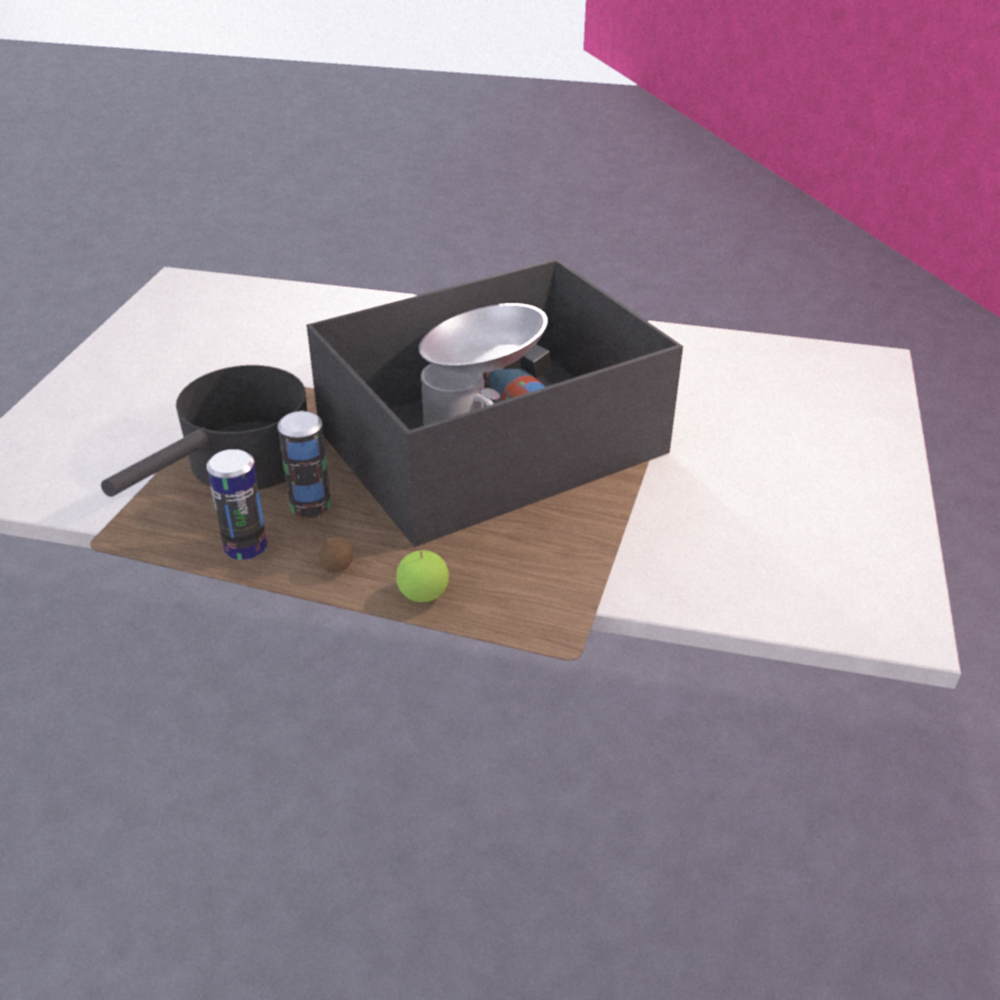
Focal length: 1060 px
Question: Please report the distance between the lens and the bowl at pixel [484, 338].
[A] 2.7 meters
[B] 1.5 meters
[C] 0.8 meters
Answer: [B]

Question: I need the actual distance from the pot at pixel [226, 411] to the ball at pixel [335, 555], not the on-screen one.
[A] 0.2 meters
[B] 0.8 meters
[C] 0.4 meters
[D] 1.7 meters
Answer: [C]

Question: dist the spot at [944, 507] to the cube at pixel [536, 361]?
[A] 2.9 meters
[B] 5.1 meters
[C] 1.6 meters
[D] 0.9 meters
Answer: [C]

Question: Is the ball at pixel [335, 555] at a shallower depth than the cube at pixel [536, 361]?
[A] Yes
[B] No
Answer: [A]

Question: Estimate the camera's range to the spot at [293, 262].
[A] 7.0 meters
[B] 3.7 meters
Answer: [B]

Question: Report the depth value at the pot at pixel [226, 411].
[A] 0.8 meters
[B] 1.5 meters
Answer: [B]

Question: From the spot at [487, 507], how far is the bowl at pixel [484, 338]?
[A] 0.2 meters
[B] 0.1 meters
[C] 0.5 meters
[D] 0.3 meters
Answer: [D]

